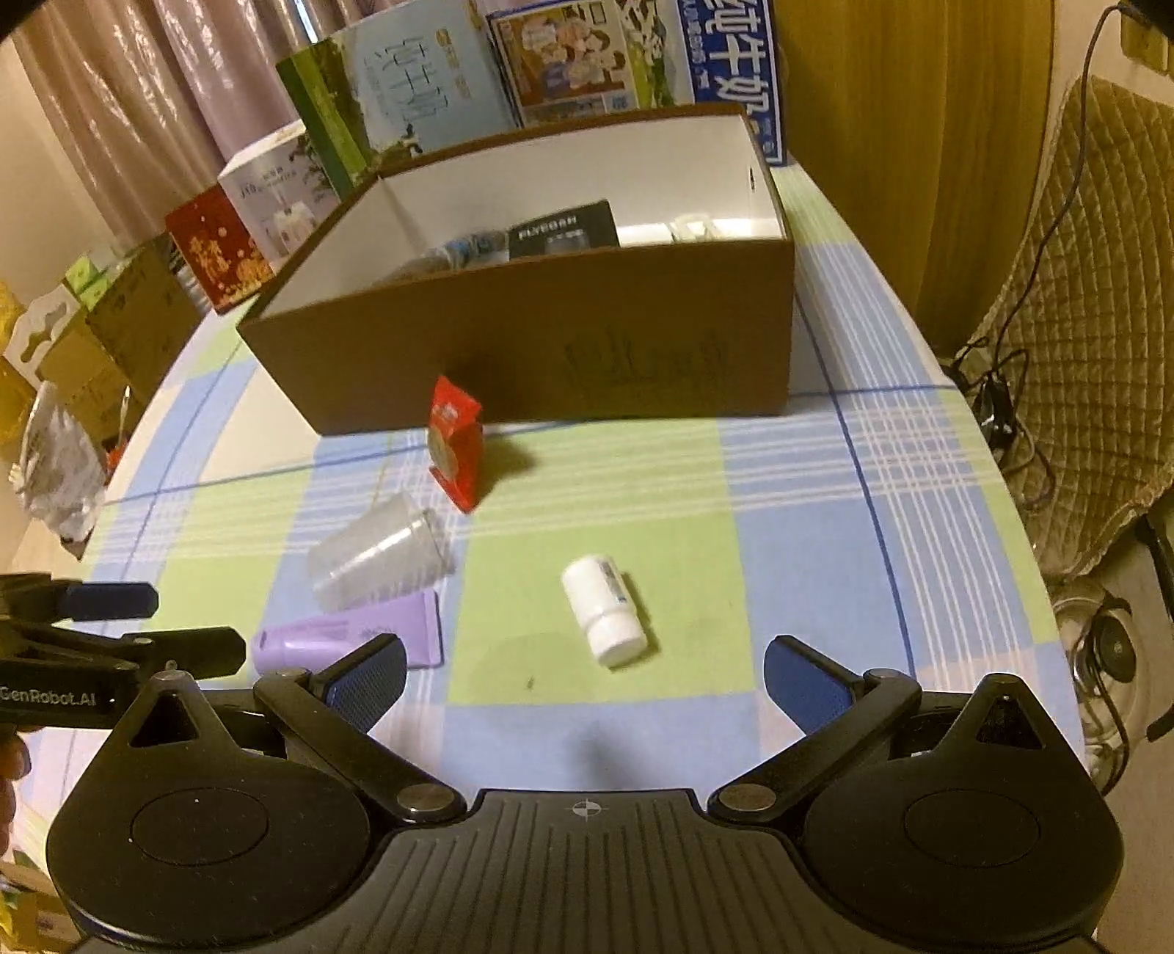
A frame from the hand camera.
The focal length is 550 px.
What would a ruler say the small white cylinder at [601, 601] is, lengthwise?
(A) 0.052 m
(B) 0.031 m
(A) 0.052 m
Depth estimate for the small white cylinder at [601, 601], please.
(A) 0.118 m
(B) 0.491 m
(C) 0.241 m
(C) 0.241 m
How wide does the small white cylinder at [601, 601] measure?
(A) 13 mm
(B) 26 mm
(B) 26 mm
